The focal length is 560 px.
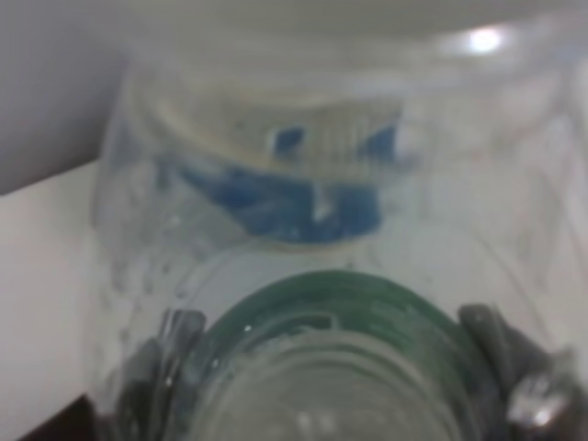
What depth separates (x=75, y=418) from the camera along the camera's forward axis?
82mm
